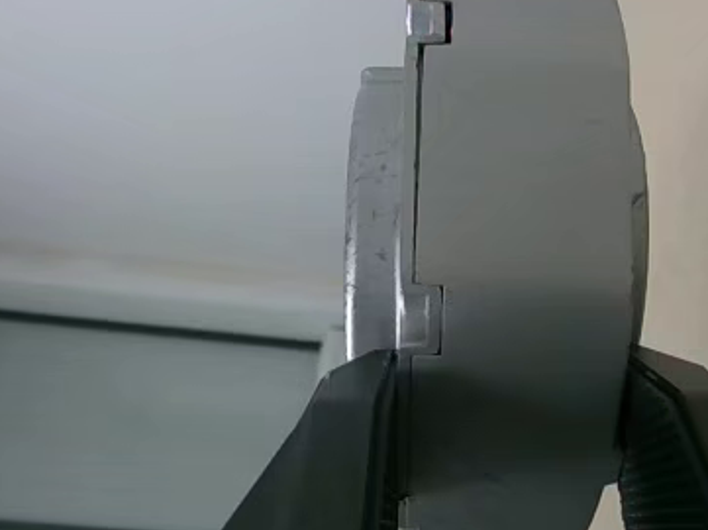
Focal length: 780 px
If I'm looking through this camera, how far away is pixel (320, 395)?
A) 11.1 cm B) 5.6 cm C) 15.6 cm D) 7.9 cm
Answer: D
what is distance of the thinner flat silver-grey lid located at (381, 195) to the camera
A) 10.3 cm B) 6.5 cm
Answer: A
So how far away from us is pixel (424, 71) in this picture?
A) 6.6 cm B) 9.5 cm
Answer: B
